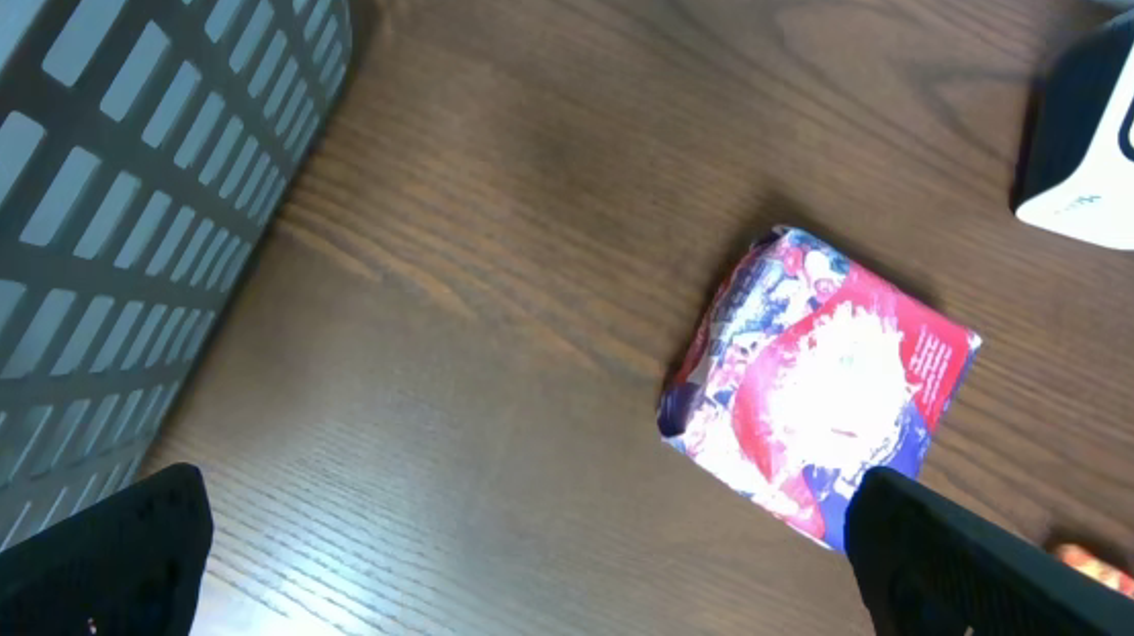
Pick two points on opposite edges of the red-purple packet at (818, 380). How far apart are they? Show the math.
Physical size ≈ 13.1 cm
Opposite edges: (747, 497), (880, 279)
Apparent size = √((880 - 747)² + (497 - 279)²) = 255 px
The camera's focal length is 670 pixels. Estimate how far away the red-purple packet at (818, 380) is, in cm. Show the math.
Depth = focal length · physical size / apparent size = 670 · 13.1 / 255 = 34.4 cm
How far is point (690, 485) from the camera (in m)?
0.373
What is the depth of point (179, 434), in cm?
35.8
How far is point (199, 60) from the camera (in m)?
0.199
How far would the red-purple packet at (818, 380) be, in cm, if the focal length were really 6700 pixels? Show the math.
Depth = focal length · physical size / apparent size = 6700 · 13.1 / 255 = 344.2 cm
